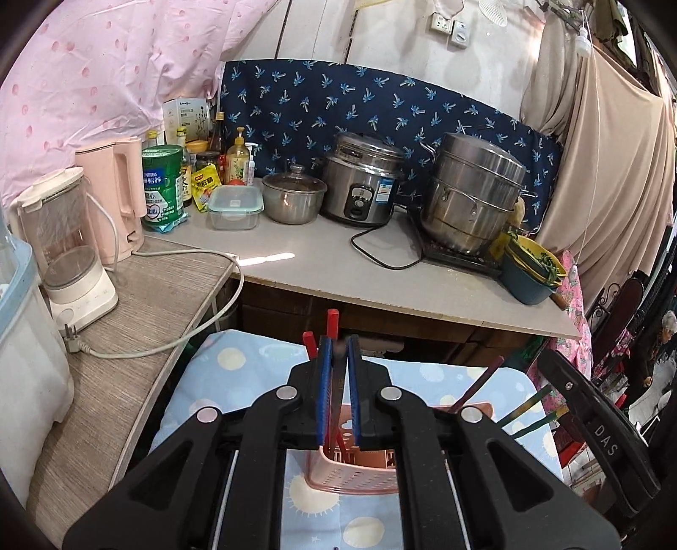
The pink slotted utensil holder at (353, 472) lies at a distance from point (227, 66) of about 1.213 meters.
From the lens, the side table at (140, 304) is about 0.334 meters away.
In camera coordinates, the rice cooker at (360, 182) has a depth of 0.692 meters.
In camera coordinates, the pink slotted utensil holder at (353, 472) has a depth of 0.180 meters.
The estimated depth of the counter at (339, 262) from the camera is 0.610 meters.
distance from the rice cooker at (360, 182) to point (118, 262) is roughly 0.638 meters
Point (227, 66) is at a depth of 0.709 meters.
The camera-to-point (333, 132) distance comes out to 0.873 meters.
